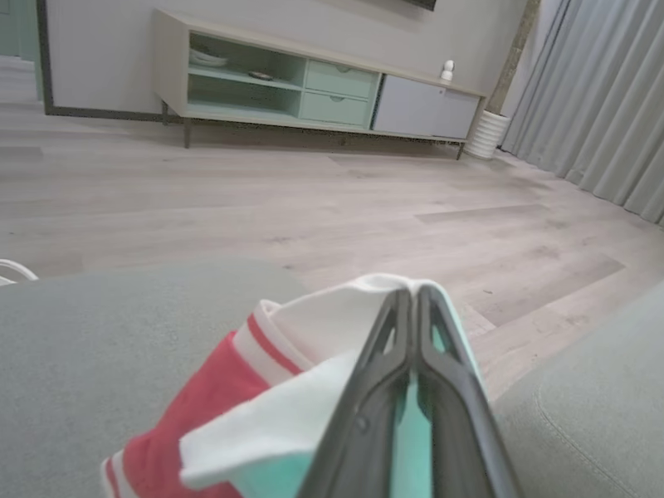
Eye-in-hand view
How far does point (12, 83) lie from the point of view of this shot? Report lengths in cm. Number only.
228.4
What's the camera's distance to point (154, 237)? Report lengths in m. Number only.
1.292
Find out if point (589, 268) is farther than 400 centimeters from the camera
Nope.
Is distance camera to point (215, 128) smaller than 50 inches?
Nope.
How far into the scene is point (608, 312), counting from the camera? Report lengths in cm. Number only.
141.0
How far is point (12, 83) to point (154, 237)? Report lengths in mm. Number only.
1640
